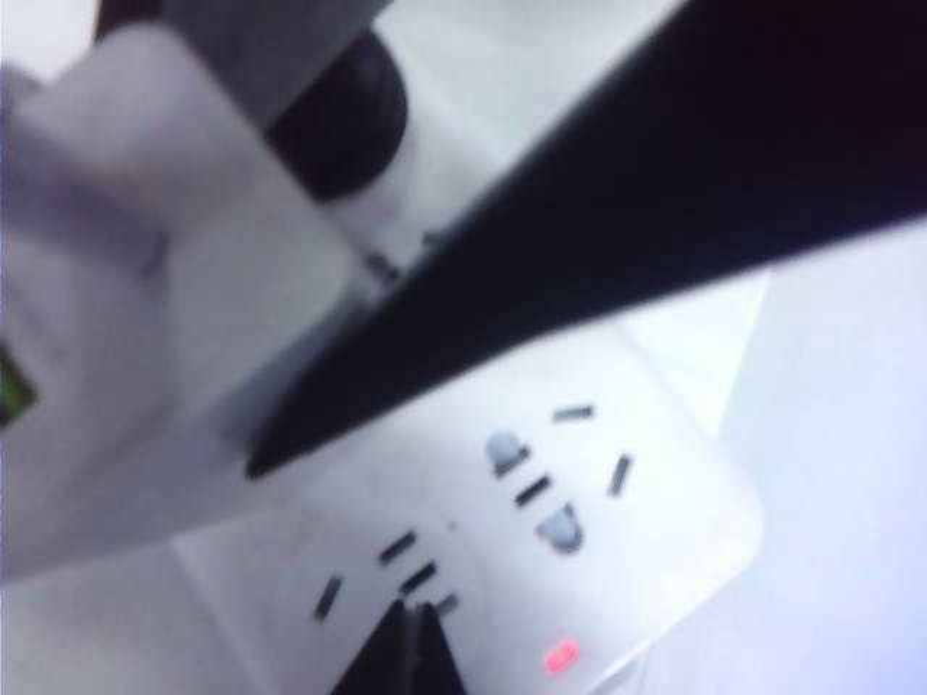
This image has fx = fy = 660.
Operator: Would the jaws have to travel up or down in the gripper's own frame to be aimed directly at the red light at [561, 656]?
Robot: down
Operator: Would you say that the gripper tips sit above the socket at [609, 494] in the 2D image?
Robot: no
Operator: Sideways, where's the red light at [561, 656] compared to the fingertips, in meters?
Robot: right 0.027 m
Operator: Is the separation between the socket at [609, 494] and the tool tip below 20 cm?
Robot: yes
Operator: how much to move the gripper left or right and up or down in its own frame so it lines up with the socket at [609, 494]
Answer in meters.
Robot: right 0.039 m, down 0.021 m
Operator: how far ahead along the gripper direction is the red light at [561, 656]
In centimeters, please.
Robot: 2.6 cm
